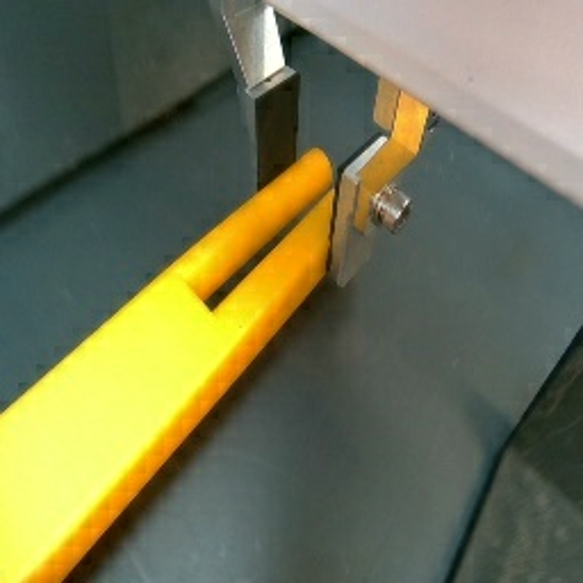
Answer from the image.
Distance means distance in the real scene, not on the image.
The direct distance between pixel (411, 429) and pixel (67, 292) works out to 14.7 centimetres.
The depth of pixel (67, 292) is 15.3 centimetres.
A string stretched from pixel (224, 51) to pixel (153, 465) would measure 19.3 centimetres.
